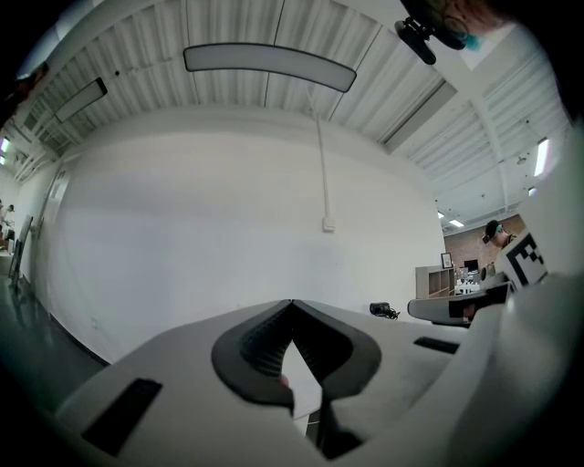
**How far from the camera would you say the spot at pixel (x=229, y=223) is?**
I'd say 78.8 cm.

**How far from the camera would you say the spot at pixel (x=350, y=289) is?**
I'd say 87.1 cm.

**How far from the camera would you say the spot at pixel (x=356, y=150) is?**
I'd say 129.0 cm.

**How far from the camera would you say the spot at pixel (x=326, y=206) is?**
I'd say 98.3 cm.

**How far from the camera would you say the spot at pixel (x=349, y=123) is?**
I'd say 137.4 cm.

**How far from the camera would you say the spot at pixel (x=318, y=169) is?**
I'd say 106.8 cm.

